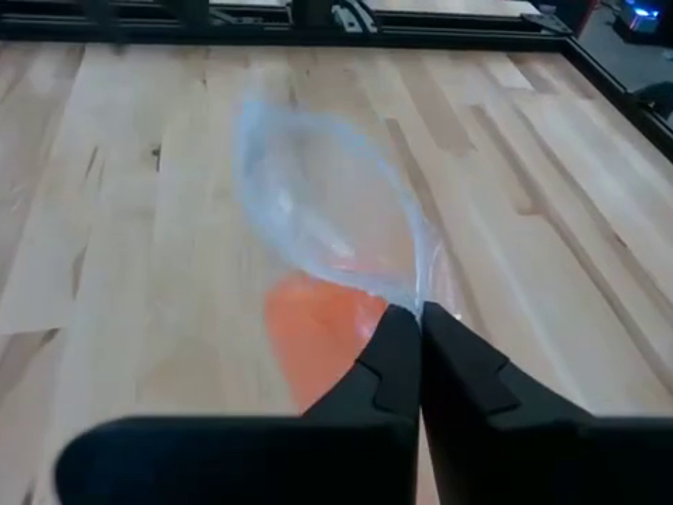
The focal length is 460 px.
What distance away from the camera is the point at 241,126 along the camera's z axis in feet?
1.49

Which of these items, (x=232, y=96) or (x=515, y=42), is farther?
(x=515, y=42)

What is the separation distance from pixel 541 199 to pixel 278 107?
0.925ft

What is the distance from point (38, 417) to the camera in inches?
10.31

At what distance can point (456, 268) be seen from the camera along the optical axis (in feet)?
1.16

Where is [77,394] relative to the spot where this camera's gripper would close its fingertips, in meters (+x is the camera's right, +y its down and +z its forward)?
(-0.166, 0.063, 0.163)

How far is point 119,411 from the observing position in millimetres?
266

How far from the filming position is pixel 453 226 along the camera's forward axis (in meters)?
0.38

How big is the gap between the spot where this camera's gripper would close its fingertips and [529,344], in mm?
239

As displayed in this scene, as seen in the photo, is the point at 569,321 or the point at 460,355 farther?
the point at 569,321

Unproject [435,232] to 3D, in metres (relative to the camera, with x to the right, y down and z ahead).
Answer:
(0.084, -0.017, 0.379)

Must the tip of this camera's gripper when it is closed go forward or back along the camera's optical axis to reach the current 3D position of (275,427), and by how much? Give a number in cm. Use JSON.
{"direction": "back", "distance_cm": 7.2}

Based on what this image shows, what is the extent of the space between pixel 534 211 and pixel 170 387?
33.0 centimetres

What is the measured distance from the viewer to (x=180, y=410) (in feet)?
0.88

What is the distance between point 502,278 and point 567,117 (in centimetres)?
28.8

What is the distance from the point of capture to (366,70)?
550 mm

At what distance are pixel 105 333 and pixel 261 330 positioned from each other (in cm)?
9.6

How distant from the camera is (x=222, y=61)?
0.54 meters

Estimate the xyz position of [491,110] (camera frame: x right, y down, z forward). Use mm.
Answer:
(180, -165, 516)

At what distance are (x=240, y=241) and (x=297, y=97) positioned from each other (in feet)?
0.71

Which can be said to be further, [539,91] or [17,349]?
[539,91]

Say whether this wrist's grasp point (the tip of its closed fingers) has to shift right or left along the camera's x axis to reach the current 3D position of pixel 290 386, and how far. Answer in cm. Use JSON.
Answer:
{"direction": "left", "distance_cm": 4.7}

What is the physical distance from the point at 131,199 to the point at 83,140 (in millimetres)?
93

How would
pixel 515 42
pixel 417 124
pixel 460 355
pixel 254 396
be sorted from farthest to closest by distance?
1. pixel 515 42
2. pixel 417 124
3. pixel 254 396
4. pixel 460 355

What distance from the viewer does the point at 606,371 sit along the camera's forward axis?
0.985 feet

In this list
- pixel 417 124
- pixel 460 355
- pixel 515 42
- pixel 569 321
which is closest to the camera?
pixel 460 355

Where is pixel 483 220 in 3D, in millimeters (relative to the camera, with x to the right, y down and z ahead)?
(129, -28, 392)
